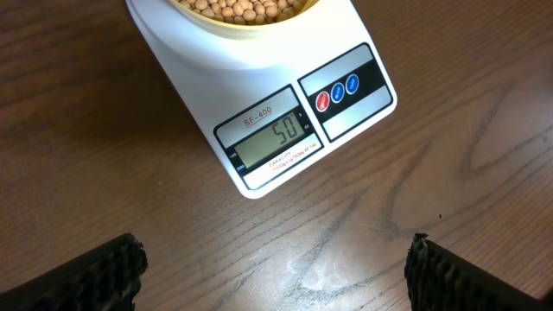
How far is the pale yellow bowl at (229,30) from the end effector fingertips? 12.4 cm
Lateral offset, tool tip to the white scale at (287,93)? right by 0.7 cm
how far forward must the claw go to be level with the white scale 13.8 cm
In the wrist camera image, does the gripper need to move up or down to point straight at the white scale? up
